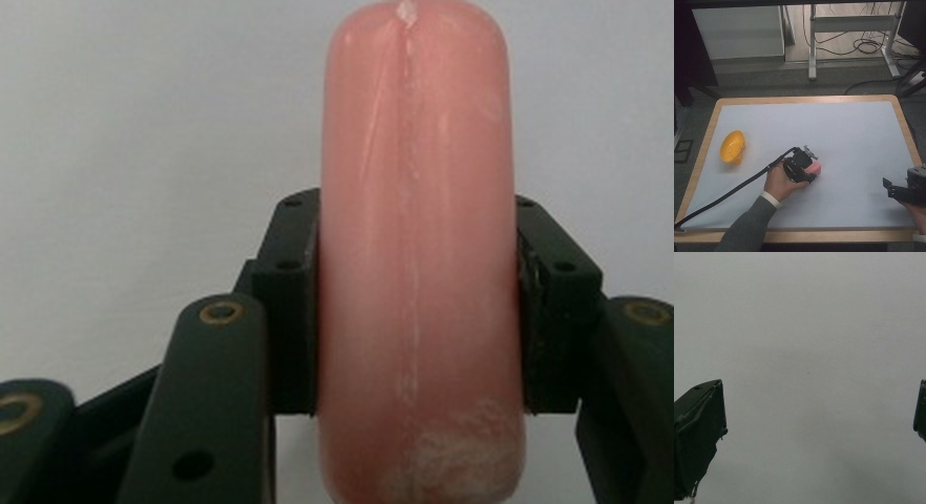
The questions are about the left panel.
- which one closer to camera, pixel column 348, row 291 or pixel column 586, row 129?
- pixel column 348, row 291
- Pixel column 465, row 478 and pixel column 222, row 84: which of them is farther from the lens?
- pixel column 222, row 84
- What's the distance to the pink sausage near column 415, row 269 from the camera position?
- 6.7 cm
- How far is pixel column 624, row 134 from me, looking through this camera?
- 13.8 cm
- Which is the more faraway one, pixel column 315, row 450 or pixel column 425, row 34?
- pixel column 315, row 450
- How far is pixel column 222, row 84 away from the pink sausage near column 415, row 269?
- 10.3 cm
